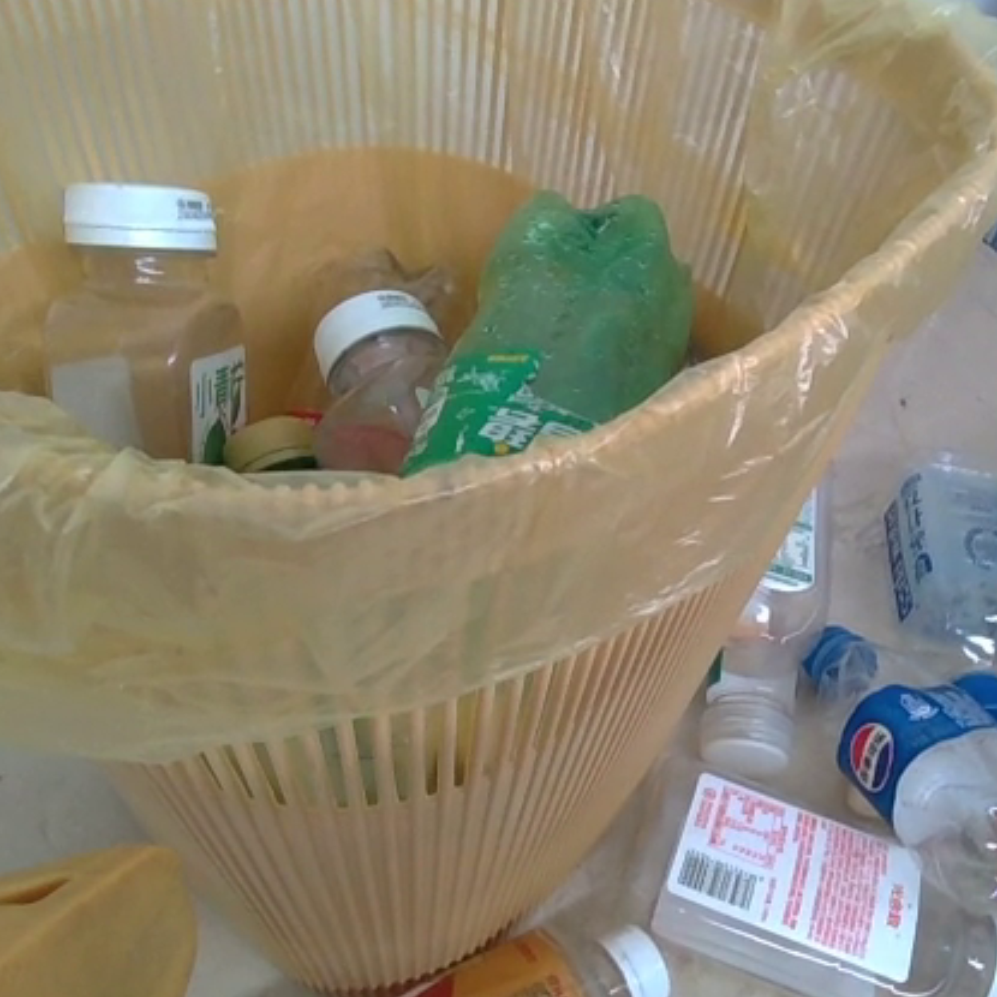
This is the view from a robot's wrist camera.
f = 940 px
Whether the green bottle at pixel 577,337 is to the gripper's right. Nope.
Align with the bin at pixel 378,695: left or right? left
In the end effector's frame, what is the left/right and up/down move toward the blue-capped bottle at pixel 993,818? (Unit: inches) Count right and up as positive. [4.9, -6.5]
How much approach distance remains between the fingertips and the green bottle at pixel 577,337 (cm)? 16.5
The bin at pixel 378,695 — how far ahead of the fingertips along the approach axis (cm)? 3.6
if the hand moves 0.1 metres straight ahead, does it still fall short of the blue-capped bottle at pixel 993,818 Yep.
